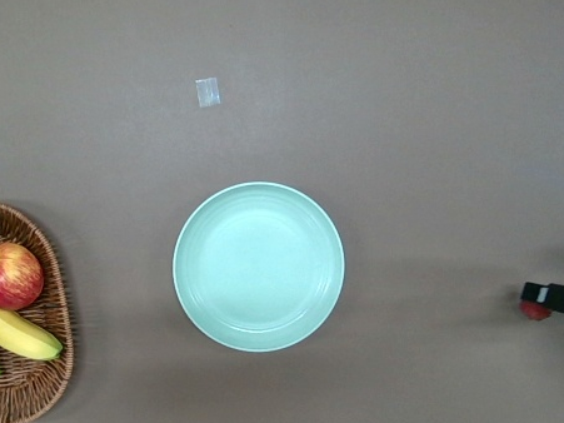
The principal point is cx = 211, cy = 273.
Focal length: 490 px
Prompt: What would the coordinates of the red-yellow apple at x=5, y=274 be in the camera's reference frame (x right, y down, z forward), in inches?
Response: (-8.7, 0.1, 20.5)

